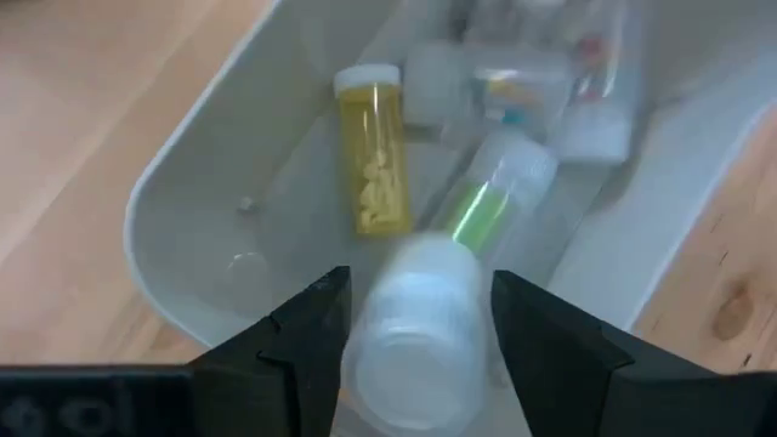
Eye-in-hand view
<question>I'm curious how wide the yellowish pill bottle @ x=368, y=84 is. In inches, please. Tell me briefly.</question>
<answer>roughly 1.0 in</answer>
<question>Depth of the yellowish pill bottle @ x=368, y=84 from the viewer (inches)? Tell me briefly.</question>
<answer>6.3 in or so.</answer>
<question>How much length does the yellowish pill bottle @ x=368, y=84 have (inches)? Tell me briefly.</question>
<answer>Maybe 2.8 in.</answer>
